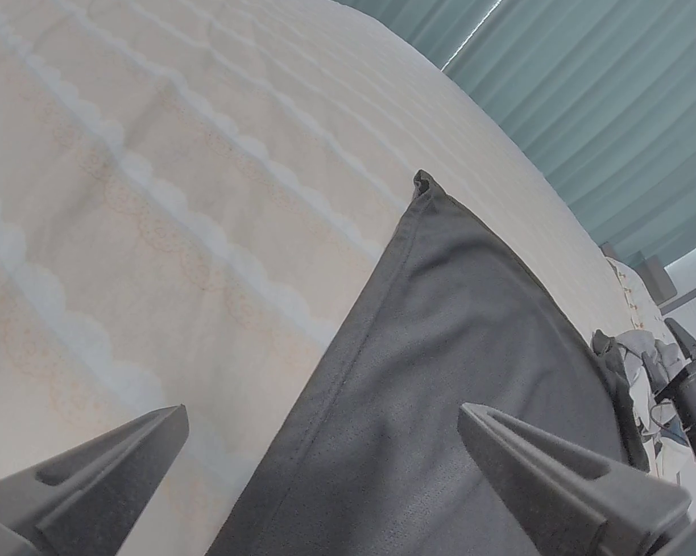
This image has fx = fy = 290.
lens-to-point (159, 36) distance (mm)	191
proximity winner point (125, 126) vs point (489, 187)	point (125, 126)
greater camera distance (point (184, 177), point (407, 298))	point (407, 298)
